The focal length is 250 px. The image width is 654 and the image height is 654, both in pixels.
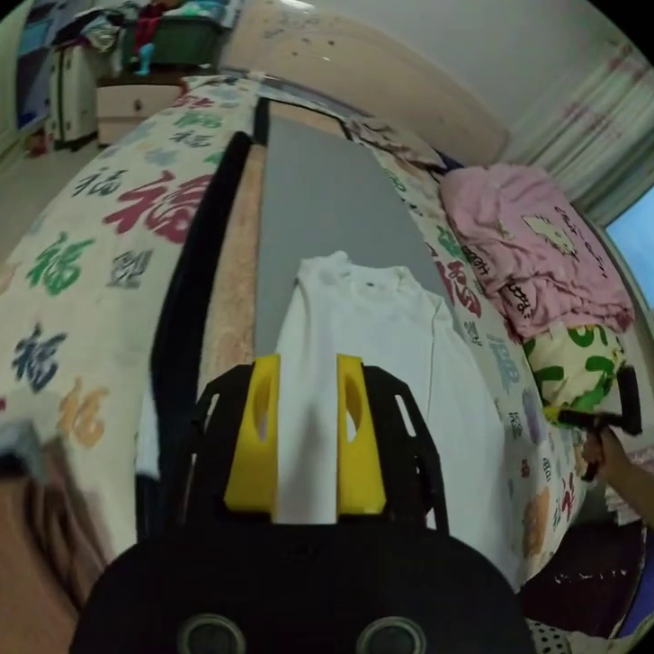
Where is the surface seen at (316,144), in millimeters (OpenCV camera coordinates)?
(-32, -766, 907)

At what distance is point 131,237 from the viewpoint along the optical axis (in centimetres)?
36.6

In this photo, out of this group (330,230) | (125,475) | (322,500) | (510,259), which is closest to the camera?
(125,475)

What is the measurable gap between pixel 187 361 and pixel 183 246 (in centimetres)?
21.5

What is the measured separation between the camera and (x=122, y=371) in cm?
26.3

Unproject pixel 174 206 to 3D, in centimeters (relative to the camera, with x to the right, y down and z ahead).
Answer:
(-30.9, -25.8, 43.2)

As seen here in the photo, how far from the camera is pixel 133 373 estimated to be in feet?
0.878

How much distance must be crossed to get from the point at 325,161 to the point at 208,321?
79.0 cm

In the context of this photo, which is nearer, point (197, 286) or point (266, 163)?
point (197, 286)

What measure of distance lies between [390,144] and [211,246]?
141.6 centimetres

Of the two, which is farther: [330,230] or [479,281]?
[479,281]

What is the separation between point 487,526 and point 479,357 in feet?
1.467

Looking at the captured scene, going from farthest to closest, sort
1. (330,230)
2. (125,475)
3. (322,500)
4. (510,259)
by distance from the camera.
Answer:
(510,259)
(330,230)
(322,500)
(125,475)

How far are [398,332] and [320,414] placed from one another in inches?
9.78

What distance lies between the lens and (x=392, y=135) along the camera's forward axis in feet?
4.331

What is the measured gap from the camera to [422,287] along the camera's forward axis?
26.11 inches

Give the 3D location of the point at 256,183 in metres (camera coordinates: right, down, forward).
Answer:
(-0.176, -0.381, 0.590)

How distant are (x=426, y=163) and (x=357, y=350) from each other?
5.205 ft

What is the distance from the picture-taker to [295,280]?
471 millimetres

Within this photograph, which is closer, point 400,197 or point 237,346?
point 237,346

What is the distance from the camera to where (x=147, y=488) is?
21.2cm

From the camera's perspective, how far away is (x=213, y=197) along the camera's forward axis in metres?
0.483

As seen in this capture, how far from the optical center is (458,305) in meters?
0.725
